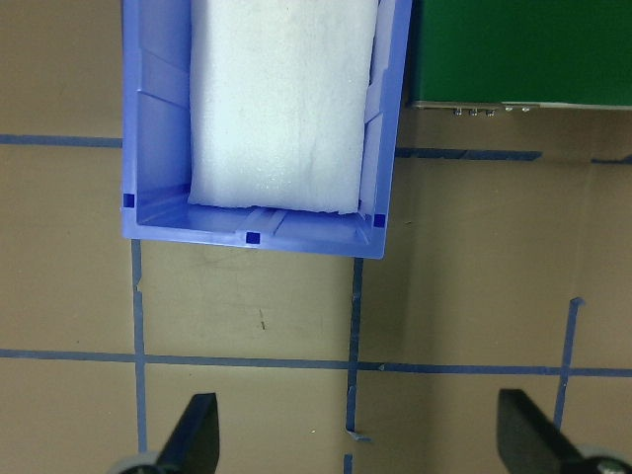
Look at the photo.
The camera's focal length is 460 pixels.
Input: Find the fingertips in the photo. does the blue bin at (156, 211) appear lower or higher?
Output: higher
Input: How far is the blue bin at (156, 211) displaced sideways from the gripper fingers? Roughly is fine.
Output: left by 15 centimeters
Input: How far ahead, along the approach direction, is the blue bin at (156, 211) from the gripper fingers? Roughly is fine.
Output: 23 centimeters
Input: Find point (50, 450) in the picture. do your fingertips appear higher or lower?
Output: higher
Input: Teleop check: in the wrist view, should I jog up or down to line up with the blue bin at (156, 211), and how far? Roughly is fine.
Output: up by 5 centimeters
